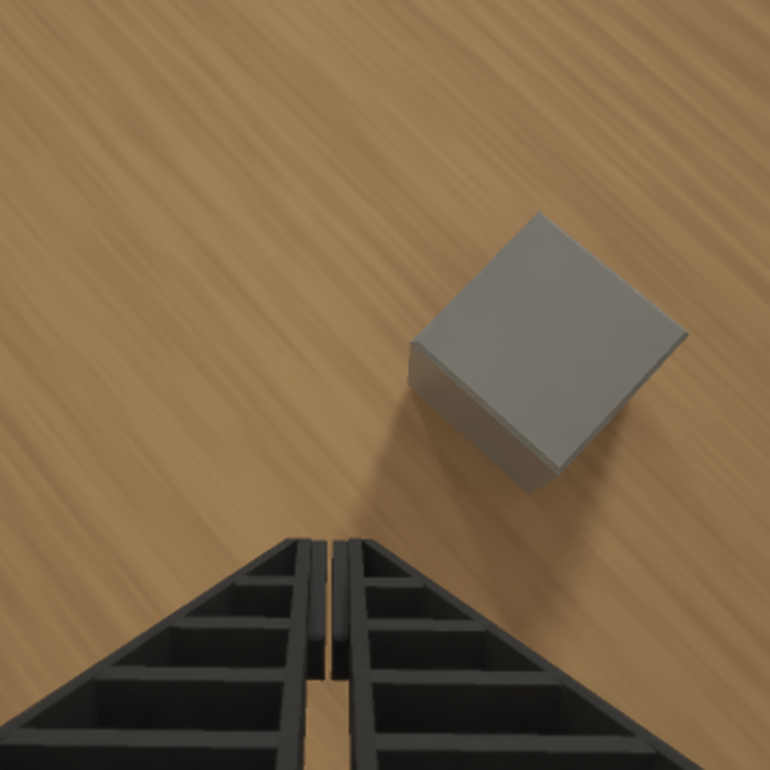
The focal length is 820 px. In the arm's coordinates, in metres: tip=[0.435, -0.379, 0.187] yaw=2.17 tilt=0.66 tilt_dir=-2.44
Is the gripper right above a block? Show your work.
Block: at (540, 353)
Where the gripper would land if lowered vertically: (364, 568)
Error right in the picture ~ 0.044 m
Error up in the picture ~ 0.051 m
Picture right, in the arm's axes = (cos(yaw), sin(yaw)) = (cos(2.17), sin(2.17)) = (-0.564, 0.826)
Picture up, in the arm's axes = (-sin(yaw), cos(yaw)) = (-0.826, -0.564)
Move = error right * picture right + error up * picture up = 0.044 * (-0.564, 0.826) + 0.051 * (-0.826, -0.564) = (-0.067, 0.008) m
Goal = tip + move = (0.435, -0.379) + (-0.067, 0.008) = (0.368, -0.371) m
Length of the move = sqrt((-0.067)**2 + 0.008**2) = 0.067 m
Lined up (within 0.02 m)? 0.067 >= 0.02, so no
